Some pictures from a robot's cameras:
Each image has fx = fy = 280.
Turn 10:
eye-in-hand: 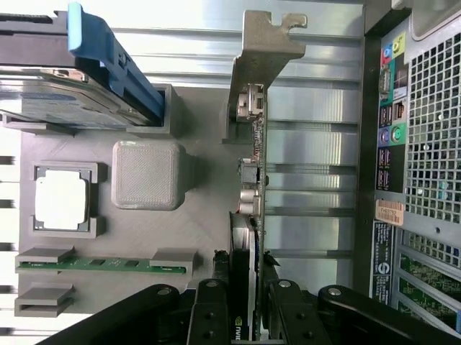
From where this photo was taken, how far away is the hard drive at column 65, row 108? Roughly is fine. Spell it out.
one hundred sixty-two millimetres
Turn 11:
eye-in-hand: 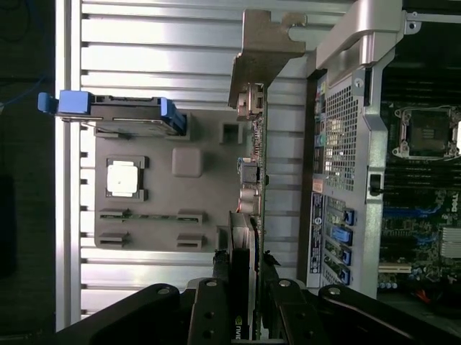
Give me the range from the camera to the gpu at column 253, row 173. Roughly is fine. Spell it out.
one hundred forty-five millimetres
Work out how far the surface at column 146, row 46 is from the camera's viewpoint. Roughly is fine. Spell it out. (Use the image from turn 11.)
four hundred eight millimetres
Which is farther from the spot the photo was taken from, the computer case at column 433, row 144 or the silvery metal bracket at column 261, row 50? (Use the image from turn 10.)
the computer case
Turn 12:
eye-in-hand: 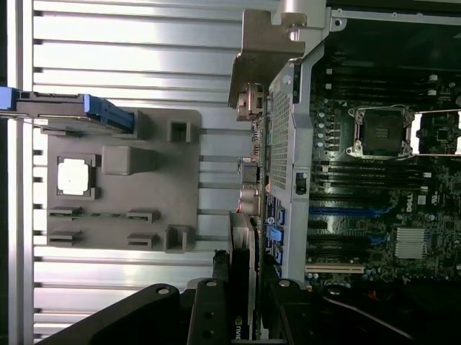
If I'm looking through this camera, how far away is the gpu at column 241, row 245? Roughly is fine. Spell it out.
one hundred thirty-eight millimetres
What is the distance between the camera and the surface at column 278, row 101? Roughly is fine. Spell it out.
three hundred twenty-nine millimetres
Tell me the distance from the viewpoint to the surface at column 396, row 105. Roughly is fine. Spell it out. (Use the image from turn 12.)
three hundred ninety-nine millimetres
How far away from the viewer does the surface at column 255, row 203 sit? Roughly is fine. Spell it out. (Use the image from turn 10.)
one hundred forty millimetres
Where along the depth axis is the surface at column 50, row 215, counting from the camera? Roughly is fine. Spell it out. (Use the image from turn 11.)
one thousand two hundred forty-seven millimetres
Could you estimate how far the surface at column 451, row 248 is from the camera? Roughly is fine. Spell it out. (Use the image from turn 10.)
one hundred sixty-seven millimetres
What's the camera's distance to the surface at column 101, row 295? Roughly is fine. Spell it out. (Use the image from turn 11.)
four hundred twenty-four millimetres
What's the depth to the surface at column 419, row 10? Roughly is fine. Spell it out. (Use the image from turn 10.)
two hundred one millimetres
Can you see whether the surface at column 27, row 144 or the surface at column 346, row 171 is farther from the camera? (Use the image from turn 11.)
the surface at column 27, row 144
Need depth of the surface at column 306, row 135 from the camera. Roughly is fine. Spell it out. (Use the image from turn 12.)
two hundred fifty-one millimetres
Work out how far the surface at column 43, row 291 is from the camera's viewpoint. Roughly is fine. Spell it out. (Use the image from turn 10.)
two hundred forty-two millimetres
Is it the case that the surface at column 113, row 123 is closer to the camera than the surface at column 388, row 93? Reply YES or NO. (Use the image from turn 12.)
YES
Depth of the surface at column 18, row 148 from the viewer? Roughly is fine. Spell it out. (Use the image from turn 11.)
one thousand two hundred thirty-four millimetres
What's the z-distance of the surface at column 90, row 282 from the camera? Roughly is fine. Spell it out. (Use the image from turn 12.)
four hundred twenty-two millimetres
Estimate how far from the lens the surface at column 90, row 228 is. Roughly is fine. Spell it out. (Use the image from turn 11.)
four hundred nineteen millimetres
